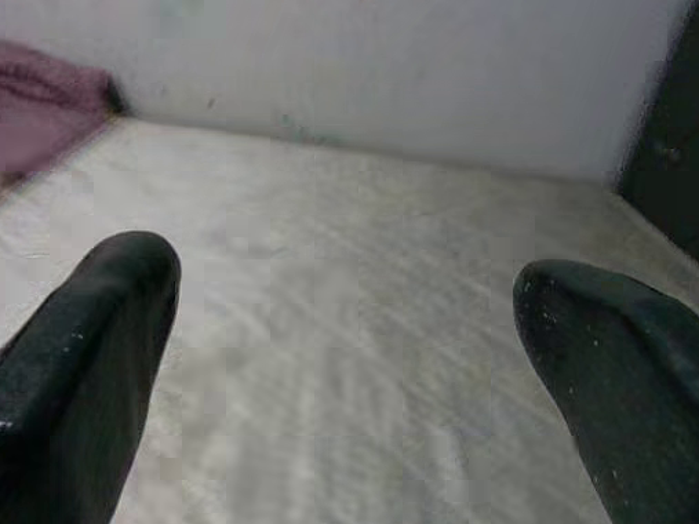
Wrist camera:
Point (654, 315) and point (408, 424): which of them is farther from the lens?
point (408, 424)
Point (375, 200) — depth?
45.8 in
Would you say point (327, 222) sits under 70 in away from the camera?
yes
Depth estimate for point (305, 342), please.
28.7 in
Say which is more distant from the camera: point (404, 443) or point (55, 370).
point (404, 443)
